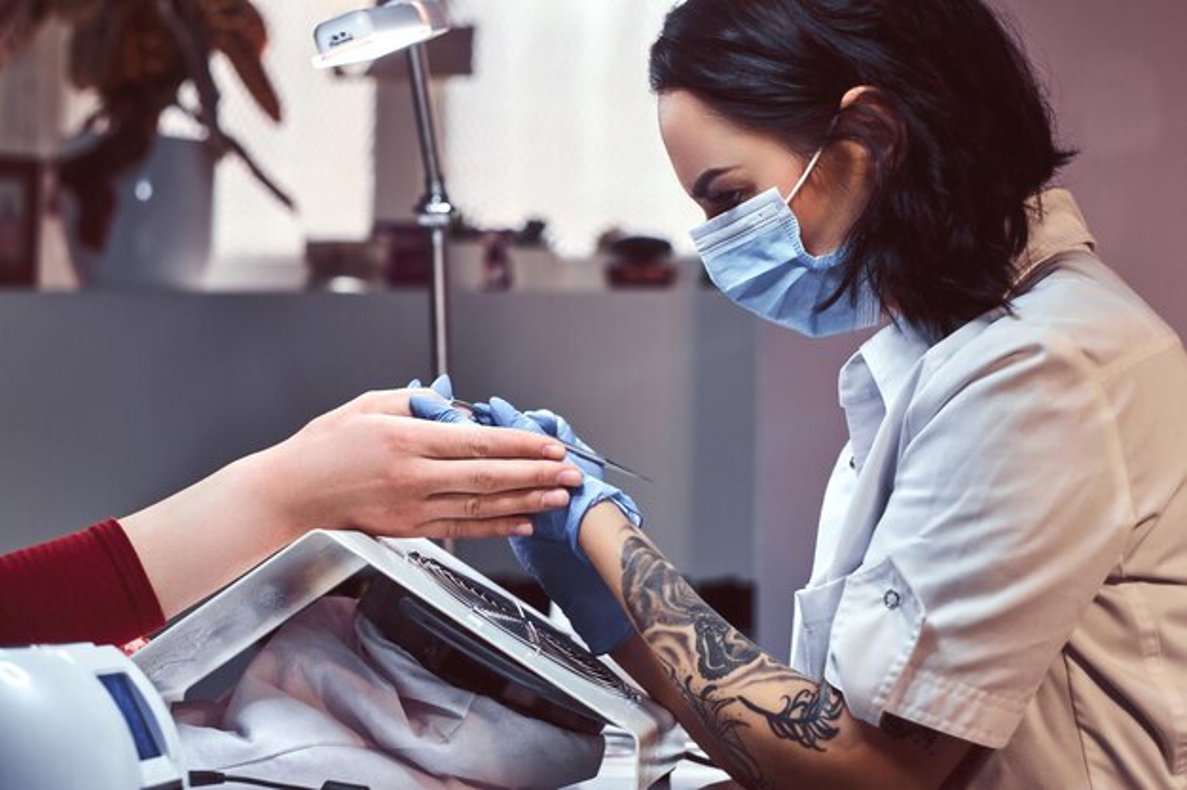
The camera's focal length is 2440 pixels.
est. distance the mask ear loop at [814, 161] to the blue latex glove at [562, 557] (meters):
0.30
the blue latex glove at [562, 557] measured width (meters):
0.08
measured depth of the mask ear loop at [814, 161] (meters):
1.53
